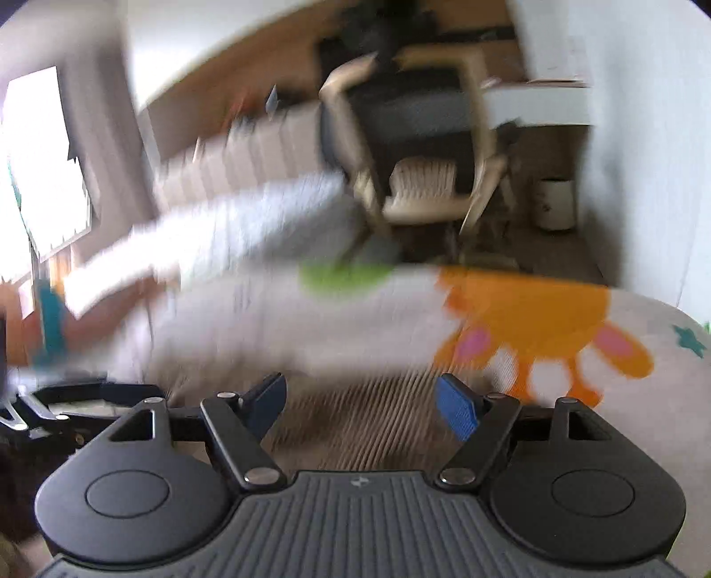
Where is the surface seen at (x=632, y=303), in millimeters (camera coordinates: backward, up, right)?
(-241, 1, 262)

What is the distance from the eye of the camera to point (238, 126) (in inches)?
61.17

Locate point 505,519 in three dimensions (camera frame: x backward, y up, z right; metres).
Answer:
(-0.043, -0.036, 0.024)

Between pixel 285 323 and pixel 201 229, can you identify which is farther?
pixel 201 229

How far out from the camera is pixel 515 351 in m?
0.240

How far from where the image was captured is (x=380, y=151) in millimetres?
962

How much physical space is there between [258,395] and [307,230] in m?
0.757

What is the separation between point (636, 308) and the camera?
23.4 cm

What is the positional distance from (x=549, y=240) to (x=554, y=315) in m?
1.535

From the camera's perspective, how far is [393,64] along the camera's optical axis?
681 millimetres

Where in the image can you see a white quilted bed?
(213, 236)

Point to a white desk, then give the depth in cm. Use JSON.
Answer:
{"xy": [542, 105], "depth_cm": 96.3}

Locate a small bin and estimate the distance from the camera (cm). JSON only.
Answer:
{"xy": [556, 205], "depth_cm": 146.2}

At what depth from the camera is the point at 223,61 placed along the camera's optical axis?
145.2 centimetres

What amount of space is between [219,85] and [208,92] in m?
0.110

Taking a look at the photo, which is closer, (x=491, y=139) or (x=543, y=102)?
(x=491, y=139)

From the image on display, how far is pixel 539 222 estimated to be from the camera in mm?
1548

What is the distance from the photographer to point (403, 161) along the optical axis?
94.1cm

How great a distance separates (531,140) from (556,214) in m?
0.414

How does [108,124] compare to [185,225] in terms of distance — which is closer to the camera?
[185,225]
